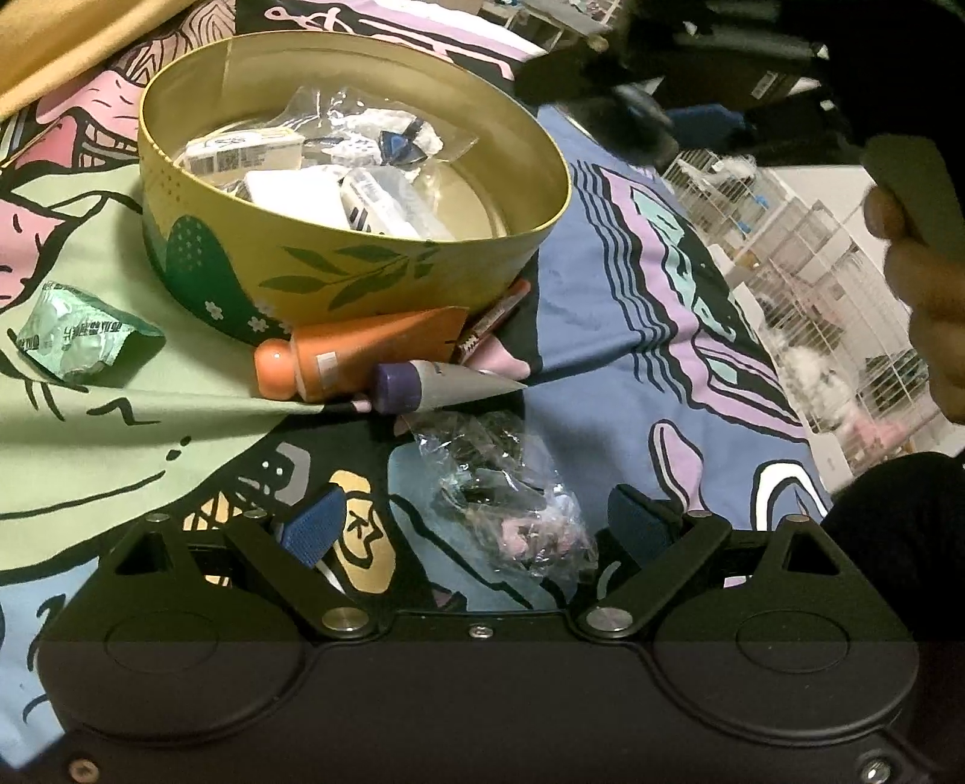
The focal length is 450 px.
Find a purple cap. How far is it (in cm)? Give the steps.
Location: (397, 388)
Edges: (394, 363), (398, 413)
Span in the image = sqrt((398 - 394)**2 + (413 - 363)**2) = 50 px
Actual span ~ 2.2 cm
Depth = focal length * actual span / span in the image = 450 * 2.2 / 50 = 19.8 cm
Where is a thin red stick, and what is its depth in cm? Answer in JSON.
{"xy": [498, 314], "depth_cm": 25.3}
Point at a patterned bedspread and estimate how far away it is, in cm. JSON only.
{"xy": [634, 290], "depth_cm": 36.1}
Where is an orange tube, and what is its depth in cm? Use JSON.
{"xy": [362, 356], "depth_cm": 18.7}
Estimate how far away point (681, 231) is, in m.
0.495
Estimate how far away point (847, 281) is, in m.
1.160
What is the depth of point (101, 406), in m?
0.130
